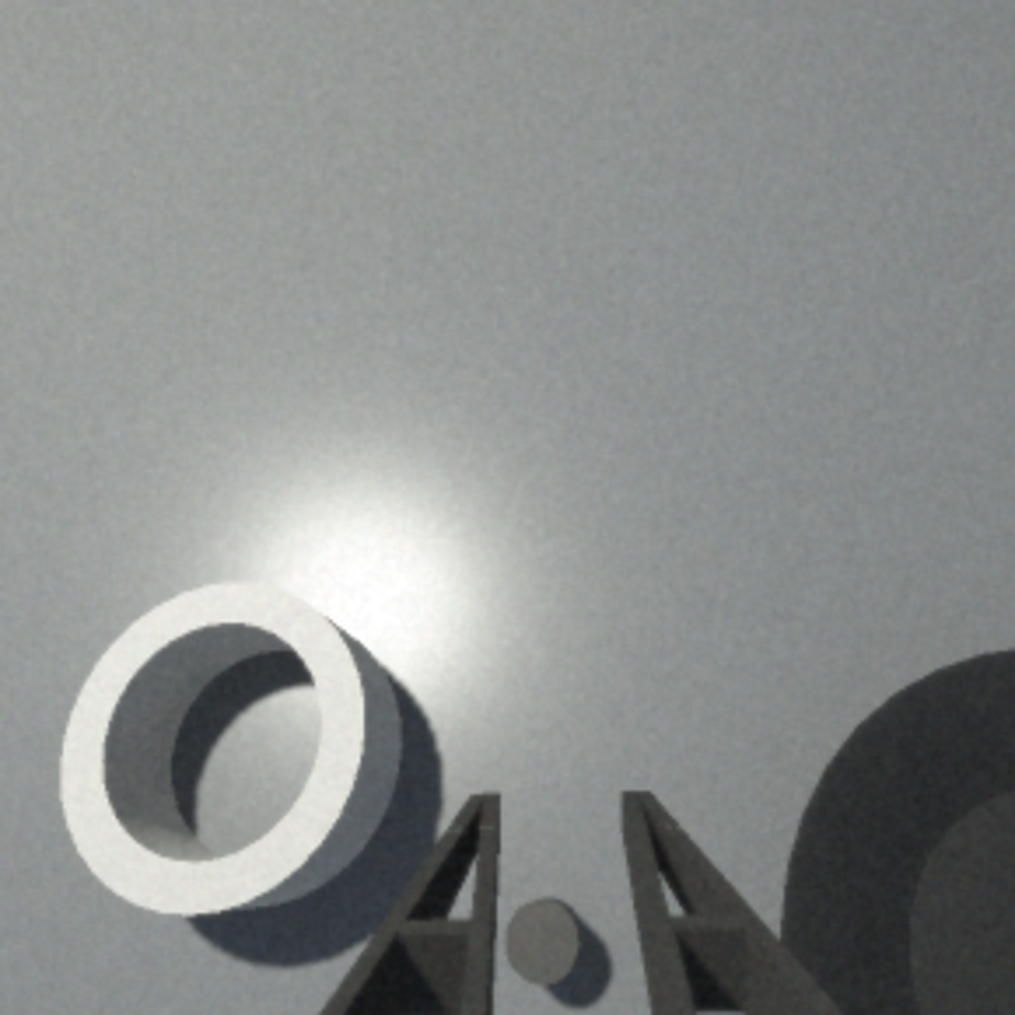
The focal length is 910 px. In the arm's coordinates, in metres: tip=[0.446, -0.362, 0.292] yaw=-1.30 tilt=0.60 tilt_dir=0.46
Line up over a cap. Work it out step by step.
Cap: pixel (544, 939)
Going straight down, the gripper lands at: (621, 841)
Offset right in the image ≈ -0.025 m
Offset up in the image ≈ -0.028 m
Image right, in the arm's axes = (cos(yaw), sin(yaw)) = (cos(-1.30), sin(-1.30)) = (0.267, -0.964)
Image up, in the arm's axes = (-sin(yaw), cos(yaw)) = (0.964, 0.267)
Move = offset right * image right + offset up * image up = -0.025 * (0.267, -0.964) + (-0.028) * (0.964, 0.267) = (-0.034, 0.017) m
Goal = tip + move = (0.446, -0.362) + (-0.034, 0.017) = (0.412, -0.345) m
Length of the move = sqrt((-0.034)^2 + 0.017^2) = 0.038 m
Lined up to begin with (within 0.02 m)? 0.038 >= 0.02, so no
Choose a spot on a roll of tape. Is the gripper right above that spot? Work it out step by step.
Roll of tape: pixel (148, 722)
Going straight down, the gripper lands at: (621, 841)
Offset right in the image ≈ -0.170 m
Offset up in the image ≈ 0.042 m
Image right, in the arm's axes = (cos(yaw), sin(yaw)) = (cos(-1.30), sin(-1.30)) = (0.267, -0.964)
Image up, in the arm's axes = (-sin(yaw), cos(yaw)) = (0.964, 0.267)
Move = offset right * image right + offset up * image up = -0.170 * (0.267, -0.964) + 0.042 * (0.964, 0.267) = (-0.005, 0.175) m
Goal = tip + move = (0.446, -0.362) + (-0.005, 0.175) = (0.441, -0.187) m
Length of the move = sqrt((-0.005)^2 + 0.175^2) = 0.175 m
Lined up (within 0.02 m)? 0.175 >= 0.02, so no
